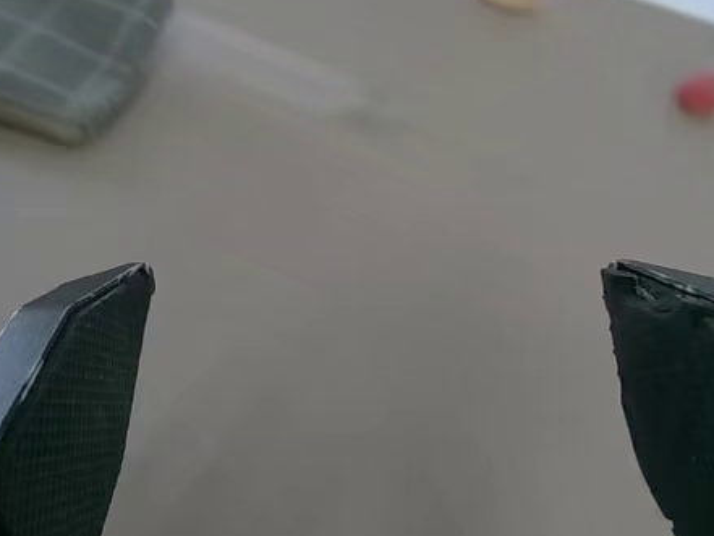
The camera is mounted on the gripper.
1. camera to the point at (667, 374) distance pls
About 84 mm.
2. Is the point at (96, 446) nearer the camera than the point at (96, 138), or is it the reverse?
The point at (96, 446).
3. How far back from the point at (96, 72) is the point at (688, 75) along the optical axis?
About 206 mm.
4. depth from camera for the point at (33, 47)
About 309 mm.
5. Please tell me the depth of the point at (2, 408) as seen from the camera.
About 60 mm.
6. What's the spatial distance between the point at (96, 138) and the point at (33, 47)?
About 61 mm.
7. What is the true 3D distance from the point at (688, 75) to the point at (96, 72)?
About 454 mm.
